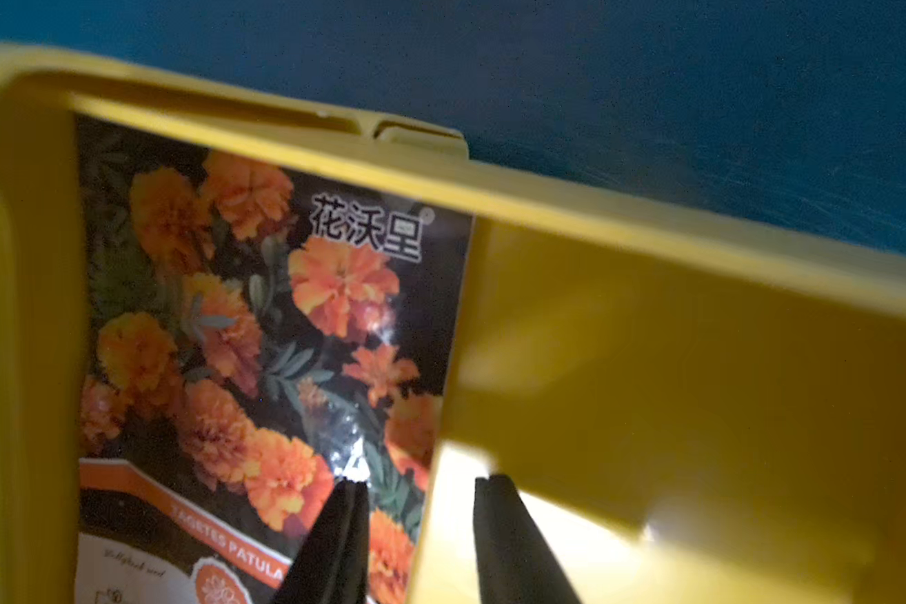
Relative to the end effector, the marigold seed bag at [215, 322] falls on the left.
In the wrist view, the vertical jog that puts the tool tip in line with the marigold seed bag at [215, 322] is 22 mm up.
Ignoring sideways offset, the marigold seed bag at [215, 322] is ahead of the fingertips along the gripper's pointing direction by 34 mm.
